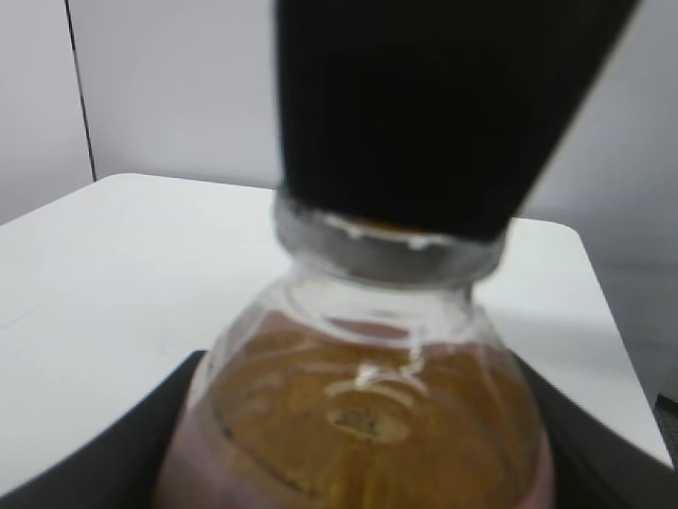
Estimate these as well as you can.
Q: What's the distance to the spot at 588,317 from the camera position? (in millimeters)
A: 384 millimeters
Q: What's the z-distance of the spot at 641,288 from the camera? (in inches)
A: 23.3 inches
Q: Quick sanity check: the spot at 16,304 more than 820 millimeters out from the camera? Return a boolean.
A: false
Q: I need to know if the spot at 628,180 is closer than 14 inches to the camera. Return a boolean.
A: false
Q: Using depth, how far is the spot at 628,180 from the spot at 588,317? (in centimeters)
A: 23.0 centimeters
